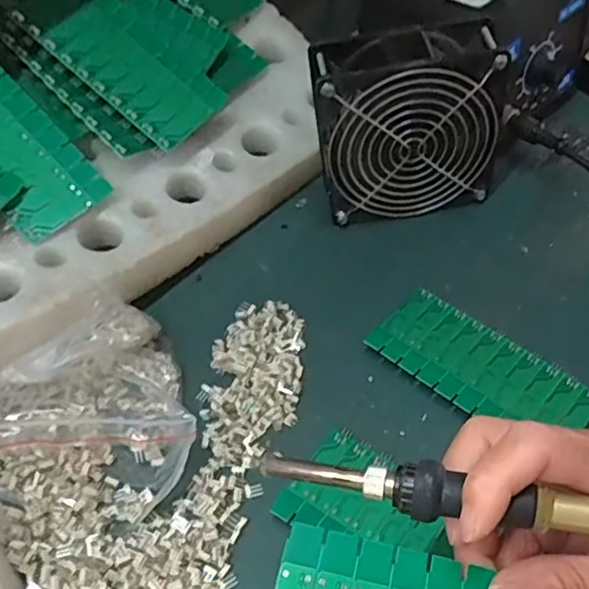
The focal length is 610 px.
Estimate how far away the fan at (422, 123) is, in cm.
41.7
